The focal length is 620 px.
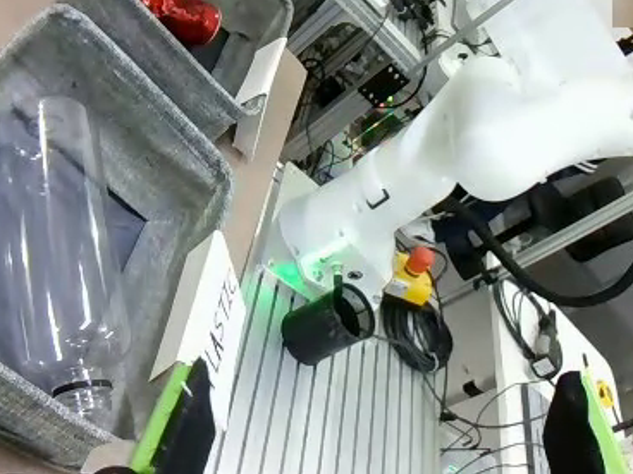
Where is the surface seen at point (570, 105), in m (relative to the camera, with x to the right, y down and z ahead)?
(0.284, -0.148, 0.649)

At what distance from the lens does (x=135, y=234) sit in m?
0.536

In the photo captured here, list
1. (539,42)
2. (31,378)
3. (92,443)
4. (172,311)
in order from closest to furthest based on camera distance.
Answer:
(92,443), (31,378), (172,311), (539,42)

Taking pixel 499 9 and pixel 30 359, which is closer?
pixel 30 359

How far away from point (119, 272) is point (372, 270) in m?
0.468

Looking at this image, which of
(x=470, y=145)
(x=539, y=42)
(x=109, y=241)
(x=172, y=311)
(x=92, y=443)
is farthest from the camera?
(x=539, y=42)

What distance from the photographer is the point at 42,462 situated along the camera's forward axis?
0.386m

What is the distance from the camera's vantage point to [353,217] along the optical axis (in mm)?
862

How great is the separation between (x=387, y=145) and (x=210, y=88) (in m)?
0.340

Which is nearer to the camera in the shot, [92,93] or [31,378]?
[31,378]

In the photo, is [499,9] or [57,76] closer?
[57,76]

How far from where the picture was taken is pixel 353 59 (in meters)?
2.035

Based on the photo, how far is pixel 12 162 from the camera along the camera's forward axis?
0.469m

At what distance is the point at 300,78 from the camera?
3.018ft

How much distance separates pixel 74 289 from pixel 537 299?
94.9 cm

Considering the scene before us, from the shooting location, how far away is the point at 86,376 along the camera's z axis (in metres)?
0.433

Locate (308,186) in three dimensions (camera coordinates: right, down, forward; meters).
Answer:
(-0.013, -0.084, 1.033)

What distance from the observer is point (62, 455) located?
0.363 m

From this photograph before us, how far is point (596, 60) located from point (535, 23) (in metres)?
0.208

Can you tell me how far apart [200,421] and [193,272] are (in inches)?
13.75

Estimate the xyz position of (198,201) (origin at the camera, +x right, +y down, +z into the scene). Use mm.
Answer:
(-107, -32, 560)

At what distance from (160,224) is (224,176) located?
0.246 feet

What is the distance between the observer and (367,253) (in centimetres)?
88.6
